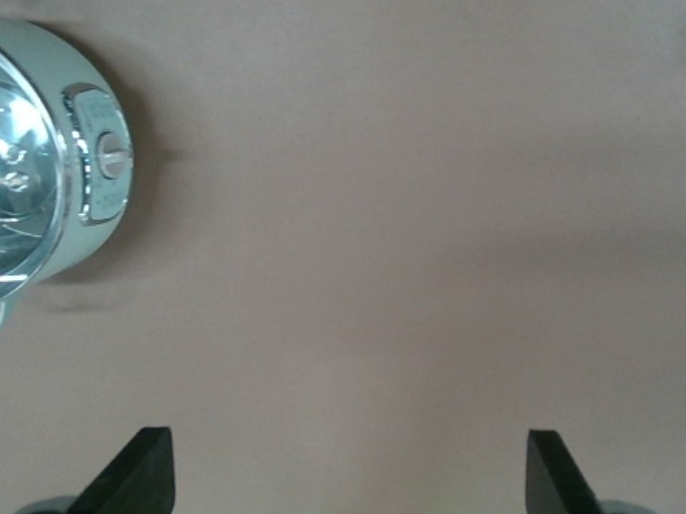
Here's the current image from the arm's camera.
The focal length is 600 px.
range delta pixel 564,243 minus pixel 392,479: -3.7 in.
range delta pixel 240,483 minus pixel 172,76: 4.8 in.
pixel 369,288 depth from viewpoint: 24.9 in.
